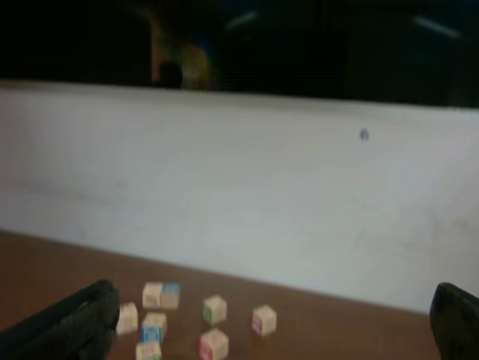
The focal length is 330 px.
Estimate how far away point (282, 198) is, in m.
0.67
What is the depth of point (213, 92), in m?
0.69
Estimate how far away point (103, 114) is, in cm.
73.8
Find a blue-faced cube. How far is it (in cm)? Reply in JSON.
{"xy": [155, 321], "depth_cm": 49.2}
